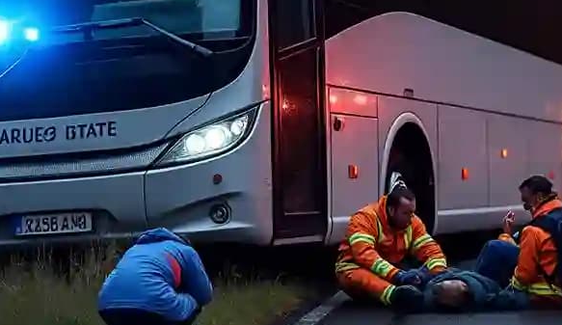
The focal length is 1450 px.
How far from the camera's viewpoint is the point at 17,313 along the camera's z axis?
8.43m

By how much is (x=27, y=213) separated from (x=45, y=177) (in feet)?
1.00

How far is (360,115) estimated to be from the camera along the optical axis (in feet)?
38.7

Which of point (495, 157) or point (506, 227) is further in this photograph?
point (495, 157)

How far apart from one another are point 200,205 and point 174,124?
589mm

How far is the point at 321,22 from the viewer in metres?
11.1

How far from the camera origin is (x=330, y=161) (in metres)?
11.1

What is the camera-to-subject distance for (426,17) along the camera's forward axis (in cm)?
1393

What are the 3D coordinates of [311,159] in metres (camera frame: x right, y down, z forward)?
(0.23, -0.02, 10.87)

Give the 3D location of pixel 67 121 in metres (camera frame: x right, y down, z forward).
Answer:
(-1.50, -0.30, 10.30)

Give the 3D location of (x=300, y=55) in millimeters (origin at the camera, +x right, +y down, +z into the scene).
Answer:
(143, -794, 10712)

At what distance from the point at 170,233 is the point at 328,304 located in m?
3.32

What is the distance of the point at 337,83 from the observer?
1138cm

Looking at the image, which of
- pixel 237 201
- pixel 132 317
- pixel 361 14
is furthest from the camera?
pixel 361 14

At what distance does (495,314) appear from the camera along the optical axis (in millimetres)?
10194

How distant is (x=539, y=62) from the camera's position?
1854 cm

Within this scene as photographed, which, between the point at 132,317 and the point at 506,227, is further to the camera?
the point at 506,227

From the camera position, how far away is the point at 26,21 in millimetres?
10373

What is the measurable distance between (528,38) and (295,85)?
26.5 ft

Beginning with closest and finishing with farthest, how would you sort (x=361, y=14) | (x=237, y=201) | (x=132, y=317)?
(x=132, y=317) → (x=237, y=201) → (x=361, y=14)

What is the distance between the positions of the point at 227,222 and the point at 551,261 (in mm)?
2388

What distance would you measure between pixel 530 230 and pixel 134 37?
316 centimetres

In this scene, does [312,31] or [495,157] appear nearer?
[312,31]
